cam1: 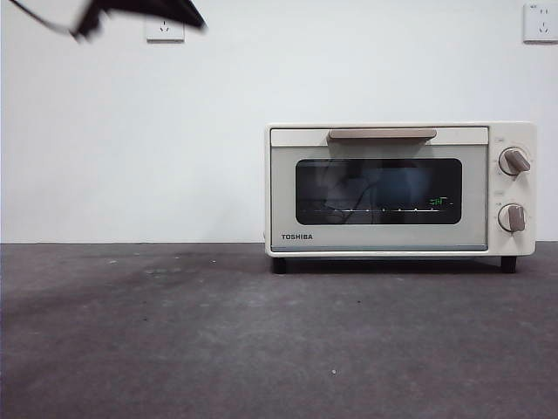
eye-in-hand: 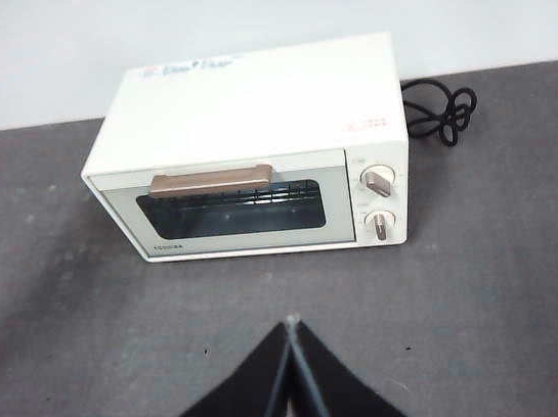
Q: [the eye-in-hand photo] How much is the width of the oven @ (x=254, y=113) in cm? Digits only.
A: 34.9
